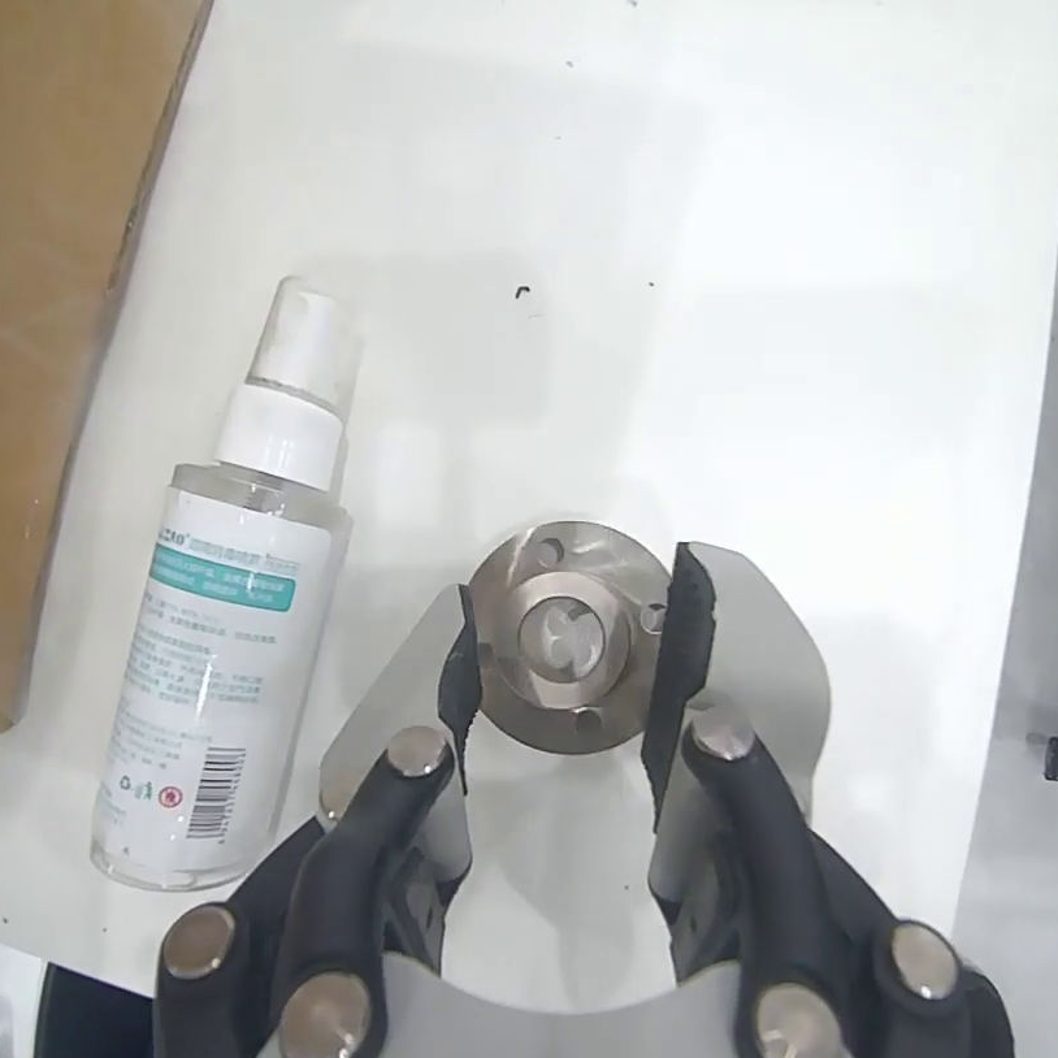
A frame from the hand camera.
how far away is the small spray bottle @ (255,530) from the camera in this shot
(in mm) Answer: 135 mm
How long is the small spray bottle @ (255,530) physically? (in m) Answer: 0.140 m
